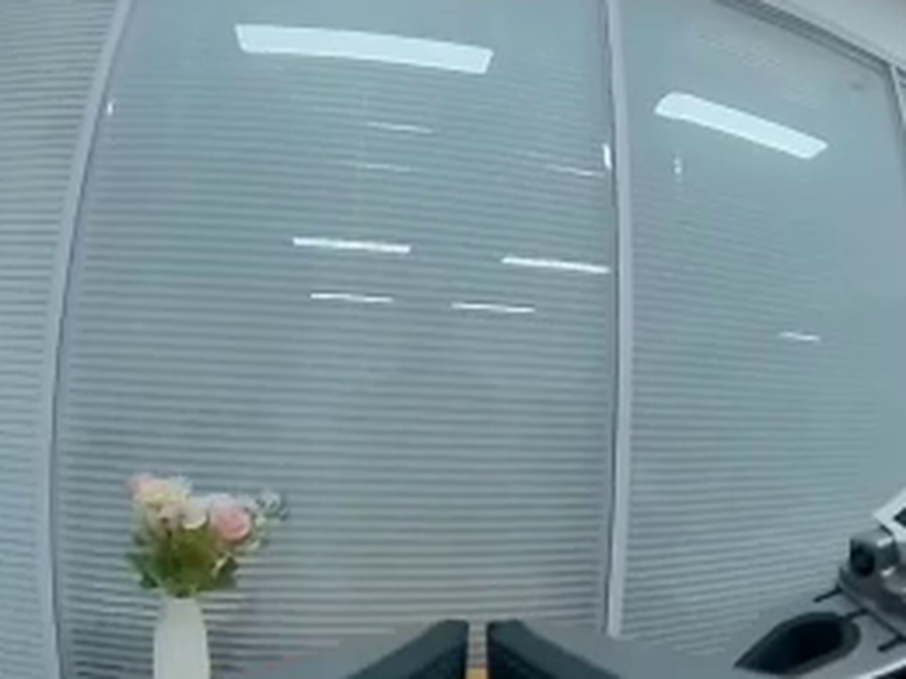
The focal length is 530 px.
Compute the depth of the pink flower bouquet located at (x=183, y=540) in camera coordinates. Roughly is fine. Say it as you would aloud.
Fifty-six centimetres
